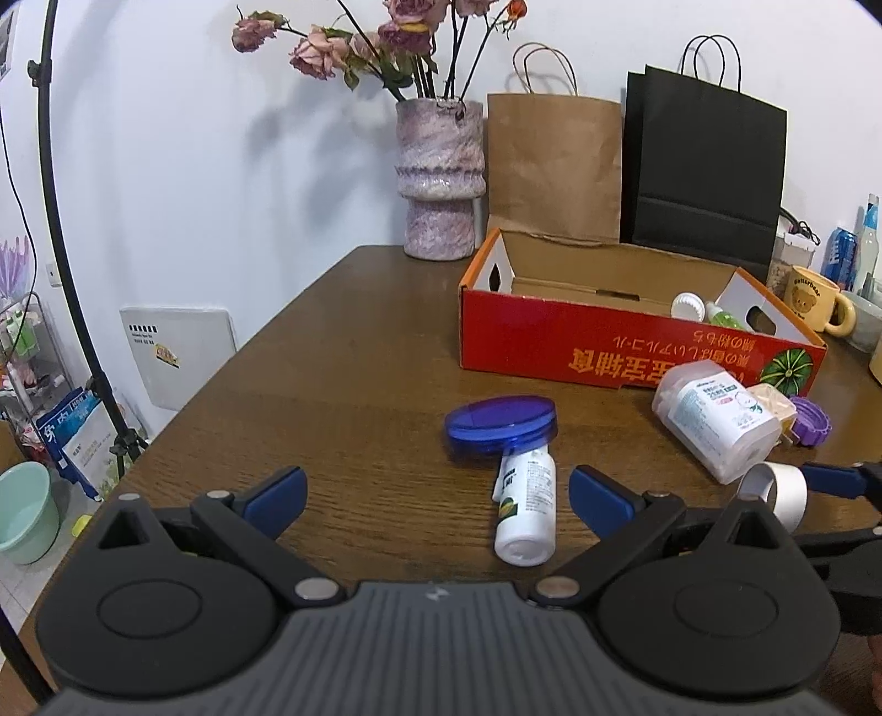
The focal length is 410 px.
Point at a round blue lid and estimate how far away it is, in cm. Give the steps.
Position in the image: (510, 423)
Endpoints: (445, 429), (556, 420)
Apparent span = √((556 − 445)² + (429 − 420)²) = 111 px
Physical span ≈ 6.3 cm
Distance = focal length × physical span / apparent span = 410 × 6.3 / 111 = 23.3 cm
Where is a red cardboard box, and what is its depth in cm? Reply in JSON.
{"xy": [543, 309], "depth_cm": 28.7}
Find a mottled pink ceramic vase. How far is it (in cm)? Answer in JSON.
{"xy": [439, 167], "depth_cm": 50.5}
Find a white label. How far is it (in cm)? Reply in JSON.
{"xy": [715, 411], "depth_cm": 21.5}
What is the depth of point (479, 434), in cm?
21.8
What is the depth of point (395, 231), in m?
0.692
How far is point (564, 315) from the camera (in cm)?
28.5
